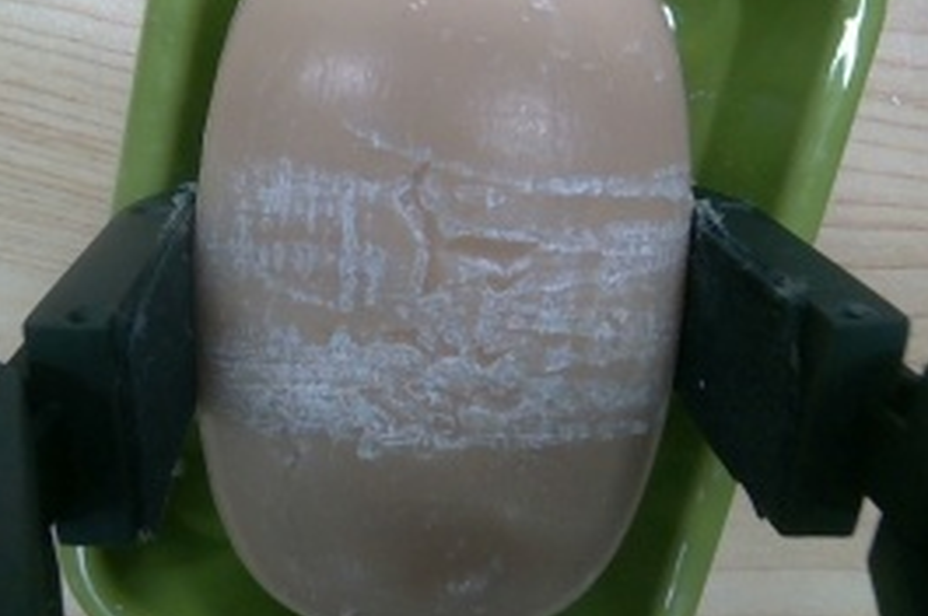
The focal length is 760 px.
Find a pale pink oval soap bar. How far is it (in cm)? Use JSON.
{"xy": [446, 194], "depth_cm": 7.4}
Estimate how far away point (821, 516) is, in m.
0.075
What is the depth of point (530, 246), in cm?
7.5
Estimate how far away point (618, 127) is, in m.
0.077
